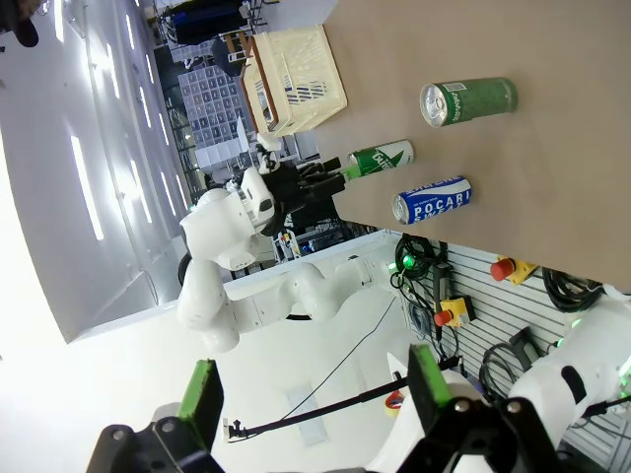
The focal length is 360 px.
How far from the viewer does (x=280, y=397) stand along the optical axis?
5.132ft

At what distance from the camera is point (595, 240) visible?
35.6 cm

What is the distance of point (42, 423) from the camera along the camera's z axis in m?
1.49

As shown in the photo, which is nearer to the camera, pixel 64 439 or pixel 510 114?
pixel 510 114

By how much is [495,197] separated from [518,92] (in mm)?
186

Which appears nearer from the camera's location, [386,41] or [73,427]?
[386,41]

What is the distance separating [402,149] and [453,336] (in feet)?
2.24

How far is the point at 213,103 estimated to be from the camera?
199.87 inches

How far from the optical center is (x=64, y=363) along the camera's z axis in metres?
1.51

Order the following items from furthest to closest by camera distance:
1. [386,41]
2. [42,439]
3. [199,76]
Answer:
[199,76], [42,439], [386,41]

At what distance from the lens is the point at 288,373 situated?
1.57 meters

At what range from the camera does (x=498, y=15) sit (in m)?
0.36

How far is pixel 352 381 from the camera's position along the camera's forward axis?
1.60 meters

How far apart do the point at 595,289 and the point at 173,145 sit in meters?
5.92

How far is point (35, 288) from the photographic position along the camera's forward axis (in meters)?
1.57

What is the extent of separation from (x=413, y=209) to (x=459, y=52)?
0.874 feet

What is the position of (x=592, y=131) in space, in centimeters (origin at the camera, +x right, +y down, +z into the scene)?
(32.9, -13.6, 31.0)

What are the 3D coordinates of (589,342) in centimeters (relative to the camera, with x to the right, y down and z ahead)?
(41.0, 13.9, 40.2)

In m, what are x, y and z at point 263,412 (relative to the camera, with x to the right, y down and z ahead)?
(-0.217, 0.770, 1.554)

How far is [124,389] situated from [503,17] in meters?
1.94

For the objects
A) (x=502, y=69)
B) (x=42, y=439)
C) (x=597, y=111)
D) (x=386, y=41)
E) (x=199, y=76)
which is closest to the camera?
(x=597, y=111)

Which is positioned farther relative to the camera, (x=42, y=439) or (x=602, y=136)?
(x=42, y=439)

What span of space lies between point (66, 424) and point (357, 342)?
1.68 m
